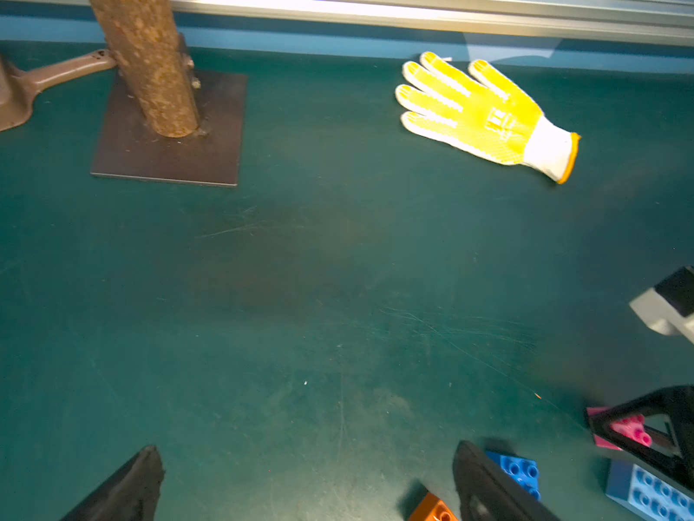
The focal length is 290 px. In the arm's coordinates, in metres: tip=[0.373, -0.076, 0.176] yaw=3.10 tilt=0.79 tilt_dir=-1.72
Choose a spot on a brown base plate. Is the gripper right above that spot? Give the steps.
Brown base plate: at (198, 158)
Where the gripper would land: (286, 401)
Offset right in the picture ≈ -0.098 m
Offset up in the picture ≈ 0.225 m
Picture right, in the arm's axes = (cos(yaw), sin(yaw)) = (cos(3.10), sin(3.10)) = (-0.999, 0.042)
Picture up, in the arm's axes = (-sin(yaw), cos(yaw)) = (-0.042, -0.999)
Move = offset right · picture right + offset up · picture up = -0.098 · (-0.999, 0.042) + 0.225 · (-0.042, -0.999) = (0.088, -0.229) m
Target = tip + move = (0.373, -0.076) + (0.088, -0.229) = (0.461, -0.305) m
Distance to move = √(0.088² + (-0.229)²) = 0.245 m
Lined up (within 0.02 m)? 0.245 ≥ 0.02, so no
